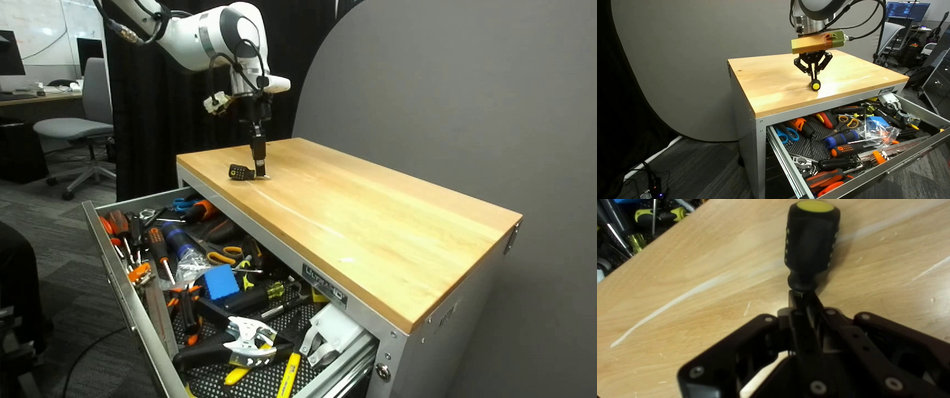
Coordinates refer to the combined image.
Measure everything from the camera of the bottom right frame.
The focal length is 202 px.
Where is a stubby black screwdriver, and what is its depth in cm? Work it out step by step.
Location: (813, 240)
Endpoints: (786, 237), (835, 243)
Size in the image = √((835 - 786)² + (243 - 237)²) = 49 px
Physical size ≈ 3.2 cm
Depth = focal length × physical size / size in the image = 202 × 3.2 / 49 = 13.2 cm
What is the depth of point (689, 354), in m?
0.27
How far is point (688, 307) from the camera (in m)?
0.22
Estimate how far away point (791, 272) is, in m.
0.16
